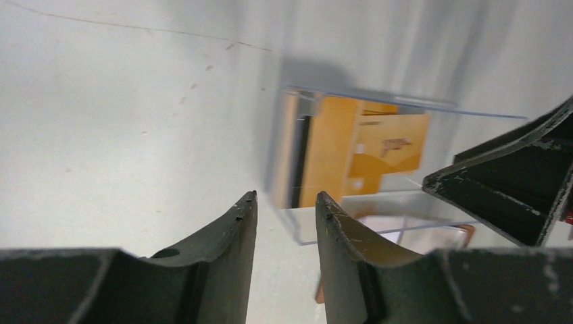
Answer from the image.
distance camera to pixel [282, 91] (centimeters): 20.9
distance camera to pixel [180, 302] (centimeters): 5.4
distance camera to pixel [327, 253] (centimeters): 10.6
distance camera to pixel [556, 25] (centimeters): 30.5
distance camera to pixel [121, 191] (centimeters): 18.8
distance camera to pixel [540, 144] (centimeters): 15.8
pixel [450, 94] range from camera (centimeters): 27.6
